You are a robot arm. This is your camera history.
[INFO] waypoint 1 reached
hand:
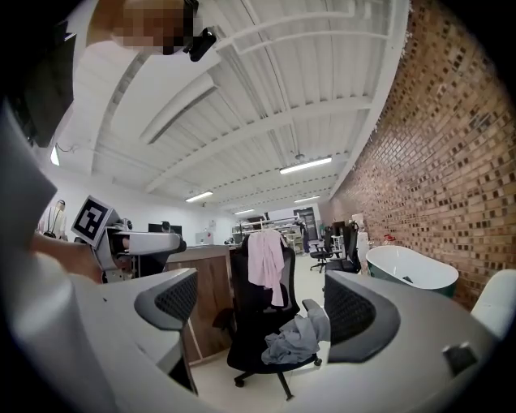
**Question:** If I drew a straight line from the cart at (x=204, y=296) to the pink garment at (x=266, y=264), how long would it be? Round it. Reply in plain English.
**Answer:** Measured point to point, the cart at (x=204, y=296) and the pink garment at (x=266, y=264) are 0.5 m apart.

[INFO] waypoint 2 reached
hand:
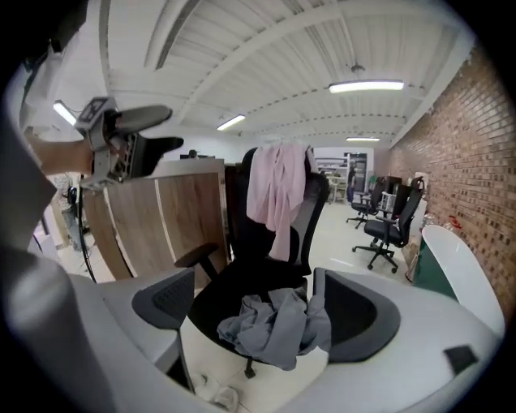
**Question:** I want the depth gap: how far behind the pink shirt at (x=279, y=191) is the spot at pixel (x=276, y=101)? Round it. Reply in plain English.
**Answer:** Seen from the camera, the spot at pixel (x=276, y=101) lies further off than the pink shirt at (x=279, y=191) by about 2.0 m.

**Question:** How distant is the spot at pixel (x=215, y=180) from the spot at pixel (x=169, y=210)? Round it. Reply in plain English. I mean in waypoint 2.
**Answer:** The distance separating the spot at pixel (x=169, y=210) and the spot at pixel (x=215, y=180) is roughly 0.3 m.

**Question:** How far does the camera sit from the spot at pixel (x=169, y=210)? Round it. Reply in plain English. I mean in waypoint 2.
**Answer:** In camera coordinates, the spot at pixel (x=169, y=210) has a depth of 0.6 m.

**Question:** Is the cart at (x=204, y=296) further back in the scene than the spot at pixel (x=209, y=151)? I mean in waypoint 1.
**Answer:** No

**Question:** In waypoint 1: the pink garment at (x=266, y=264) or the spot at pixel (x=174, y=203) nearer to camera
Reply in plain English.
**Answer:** Looking at the pink garment at (x=266, y=264) and the spot at pixel (x=174, y=203), what sits nearer the lens is the pink garment at (x=266, y=264).

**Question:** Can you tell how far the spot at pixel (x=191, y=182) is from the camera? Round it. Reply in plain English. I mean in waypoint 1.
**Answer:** The z-distance from the camera to the spot at pixel (x=191, y=182) is 3.5 m.

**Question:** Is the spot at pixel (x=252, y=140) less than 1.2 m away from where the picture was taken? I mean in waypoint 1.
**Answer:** No

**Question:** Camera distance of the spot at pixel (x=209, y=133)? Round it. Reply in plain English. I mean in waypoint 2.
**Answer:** From where the picture was taken, the spot at pixel (x=209, y=133) is about 4.0 m away.

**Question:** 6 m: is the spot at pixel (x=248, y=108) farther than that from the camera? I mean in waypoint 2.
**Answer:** No

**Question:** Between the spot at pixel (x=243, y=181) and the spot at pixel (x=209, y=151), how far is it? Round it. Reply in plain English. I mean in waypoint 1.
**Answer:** The spot at pixel (x=209, y=151) and the spot at pixel (x=243, y=181) sit about 1.8 m from each other.

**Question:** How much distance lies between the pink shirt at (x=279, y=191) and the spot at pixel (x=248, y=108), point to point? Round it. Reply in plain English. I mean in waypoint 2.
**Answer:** The pink shirt at (x=279, y=191) and the spot at pixel (x=248, y=108) sit about 3.6 m from each other.

